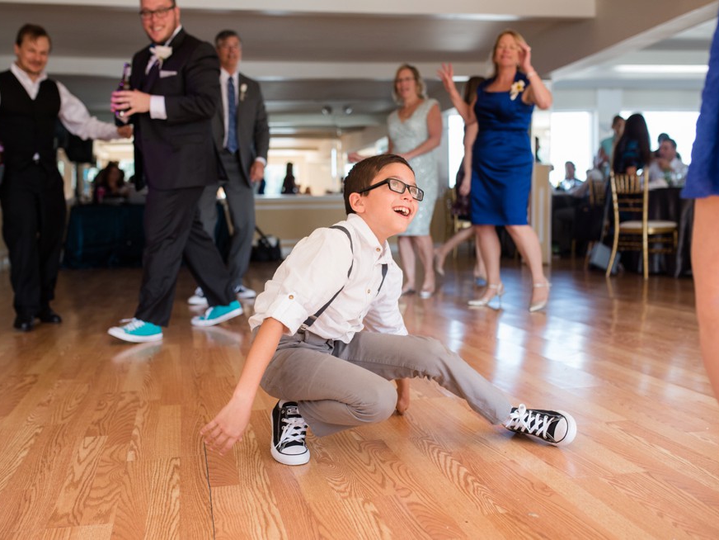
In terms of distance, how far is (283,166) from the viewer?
11.0 m

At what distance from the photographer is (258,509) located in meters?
1.33

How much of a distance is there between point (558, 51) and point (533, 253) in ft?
13.6

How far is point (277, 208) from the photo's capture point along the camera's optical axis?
10.2m

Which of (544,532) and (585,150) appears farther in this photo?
(585,150)

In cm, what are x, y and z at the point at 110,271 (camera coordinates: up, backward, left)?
(-1, -755, 247)

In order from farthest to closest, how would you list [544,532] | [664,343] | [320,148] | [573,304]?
[320,148]
[573,304]
[664,343]
[544,532]

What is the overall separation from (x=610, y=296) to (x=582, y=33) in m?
3.23

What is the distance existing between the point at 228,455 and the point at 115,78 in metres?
8.26

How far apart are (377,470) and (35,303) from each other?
257 centimetres

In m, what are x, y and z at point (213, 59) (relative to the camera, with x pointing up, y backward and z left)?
(0.87, -3.16, 0.60)

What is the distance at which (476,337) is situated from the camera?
3149mm

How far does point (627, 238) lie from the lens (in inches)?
257

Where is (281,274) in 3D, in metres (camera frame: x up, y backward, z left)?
(-0.01, -1.47, 0.15)

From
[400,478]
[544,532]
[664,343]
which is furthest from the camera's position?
[664,343]

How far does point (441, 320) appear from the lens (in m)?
3.68

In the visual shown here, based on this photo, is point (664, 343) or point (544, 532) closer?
point (544, 532)

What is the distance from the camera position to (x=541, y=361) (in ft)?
8.62

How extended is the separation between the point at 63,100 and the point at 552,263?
5536 mm

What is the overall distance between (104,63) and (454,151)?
18.0 feet

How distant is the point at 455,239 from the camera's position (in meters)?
6.08

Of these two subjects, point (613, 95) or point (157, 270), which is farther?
point (613, 95)

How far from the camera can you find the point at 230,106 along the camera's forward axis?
14.6 feet
